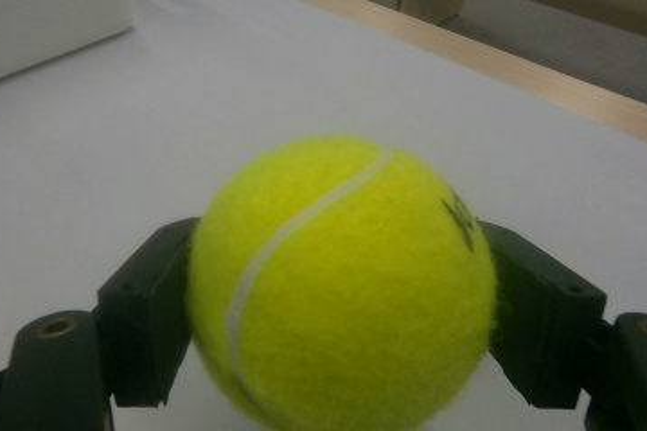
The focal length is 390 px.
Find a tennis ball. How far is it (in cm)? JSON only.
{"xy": [342, 273], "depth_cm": 6.6}
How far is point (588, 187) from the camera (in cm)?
22.4
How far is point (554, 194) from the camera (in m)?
0.219
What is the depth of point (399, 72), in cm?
29.6
